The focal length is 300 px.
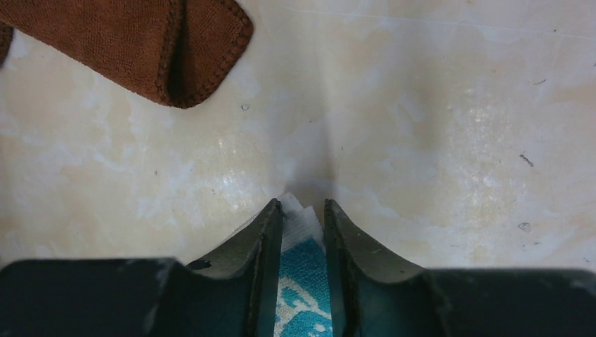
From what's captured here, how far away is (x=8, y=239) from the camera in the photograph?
0.198 metres

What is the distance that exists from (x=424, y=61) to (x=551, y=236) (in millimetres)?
97

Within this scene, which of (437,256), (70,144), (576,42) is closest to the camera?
(576,42)

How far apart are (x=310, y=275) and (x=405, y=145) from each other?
3.01 inches

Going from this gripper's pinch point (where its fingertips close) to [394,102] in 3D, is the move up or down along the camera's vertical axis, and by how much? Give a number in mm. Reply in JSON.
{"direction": "up", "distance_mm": 49}

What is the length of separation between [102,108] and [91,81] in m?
0.015

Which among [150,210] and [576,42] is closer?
[576,42]

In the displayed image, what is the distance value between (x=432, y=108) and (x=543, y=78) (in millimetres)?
44

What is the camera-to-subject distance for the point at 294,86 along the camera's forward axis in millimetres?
141

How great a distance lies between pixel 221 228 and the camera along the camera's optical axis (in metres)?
0.166

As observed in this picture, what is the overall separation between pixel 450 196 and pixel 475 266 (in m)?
0.038

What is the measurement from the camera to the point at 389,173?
0.467ft

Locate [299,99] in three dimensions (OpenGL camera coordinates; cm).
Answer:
(-0.2, 3.2, -14.2)

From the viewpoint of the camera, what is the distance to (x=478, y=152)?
0.133 m

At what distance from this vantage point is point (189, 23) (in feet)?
0.458

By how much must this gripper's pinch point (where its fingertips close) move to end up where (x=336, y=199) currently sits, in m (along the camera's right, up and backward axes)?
(0.016, 0.004, -0.001)

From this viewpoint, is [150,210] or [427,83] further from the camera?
[150,210]

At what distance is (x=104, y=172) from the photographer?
17.2cm

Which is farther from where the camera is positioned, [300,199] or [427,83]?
[300,199]

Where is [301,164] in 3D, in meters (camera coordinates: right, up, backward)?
(-0.001, 0.002, -0.149)

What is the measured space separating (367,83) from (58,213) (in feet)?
0.650

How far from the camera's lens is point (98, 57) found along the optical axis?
144 millimetres

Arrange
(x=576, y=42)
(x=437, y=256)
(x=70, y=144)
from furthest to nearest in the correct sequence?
(x=70, y=144) > (x=437, y=256) > (x=576, y=42)

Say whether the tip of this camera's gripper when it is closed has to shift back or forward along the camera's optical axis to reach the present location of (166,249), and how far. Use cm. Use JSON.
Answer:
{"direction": "forward", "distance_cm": 2.7}

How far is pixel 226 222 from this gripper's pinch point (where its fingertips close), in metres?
0.045

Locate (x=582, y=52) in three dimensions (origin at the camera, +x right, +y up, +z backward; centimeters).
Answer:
(10.9, 4.5, -11.7)

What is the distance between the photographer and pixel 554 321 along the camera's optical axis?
0.031 metres
